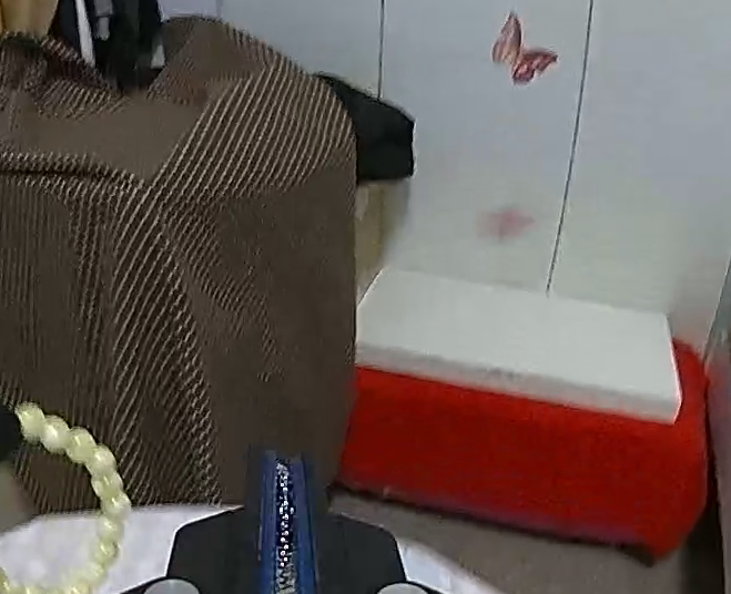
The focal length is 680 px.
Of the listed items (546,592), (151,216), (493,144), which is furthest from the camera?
(493,144)

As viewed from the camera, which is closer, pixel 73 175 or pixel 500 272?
pixel 73 175

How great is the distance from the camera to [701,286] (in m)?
1.302

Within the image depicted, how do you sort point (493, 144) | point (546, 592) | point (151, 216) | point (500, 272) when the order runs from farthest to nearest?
point (500, 272) → point (493, 144) → point (546, 592) → point (151, 216)

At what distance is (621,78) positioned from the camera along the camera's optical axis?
117.0 centimetres

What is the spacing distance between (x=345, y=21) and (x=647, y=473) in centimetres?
101.6

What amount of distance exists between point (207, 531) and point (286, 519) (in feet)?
0.042

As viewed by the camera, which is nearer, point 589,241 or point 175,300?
point 175,300

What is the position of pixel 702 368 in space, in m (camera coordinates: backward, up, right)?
(-1.313, -0.147, 0.713)

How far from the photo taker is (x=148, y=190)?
2.228ft

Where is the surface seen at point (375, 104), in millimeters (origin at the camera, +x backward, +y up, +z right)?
(-1162, 334, 22)

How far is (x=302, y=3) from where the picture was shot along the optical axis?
4.155 ft

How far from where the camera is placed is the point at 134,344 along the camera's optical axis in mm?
730

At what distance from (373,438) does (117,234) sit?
0.720 m

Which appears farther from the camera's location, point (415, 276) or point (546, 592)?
point (415, 276)

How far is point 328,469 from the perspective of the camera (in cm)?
118.3

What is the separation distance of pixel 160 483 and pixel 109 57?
0.805 meters

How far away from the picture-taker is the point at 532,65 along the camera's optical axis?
121.1 cm

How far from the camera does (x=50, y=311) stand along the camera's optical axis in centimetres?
79.7

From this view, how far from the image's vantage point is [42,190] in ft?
2.344

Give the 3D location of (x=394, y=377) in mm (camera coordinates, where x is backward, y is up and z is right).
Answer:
(-1223, -143, 53)

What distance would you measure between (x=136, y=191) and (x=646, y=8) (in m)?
0.956

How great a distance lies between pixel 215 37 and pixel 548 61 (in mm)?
610
